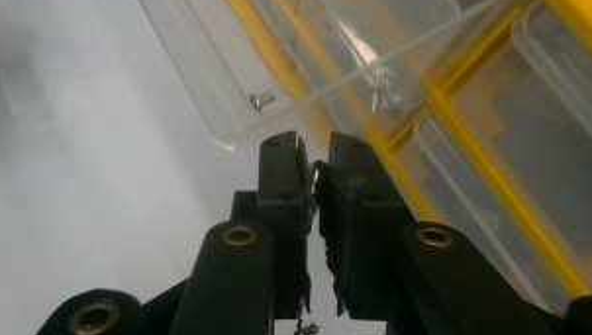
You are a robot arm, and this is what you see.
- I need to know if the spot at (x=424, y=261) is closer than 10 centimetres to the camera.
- Yes.
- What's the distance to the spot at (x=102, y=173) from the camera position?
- 0.401 metres.
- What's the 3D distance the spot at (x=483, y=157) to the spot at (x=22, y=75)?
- 0.441 metres.
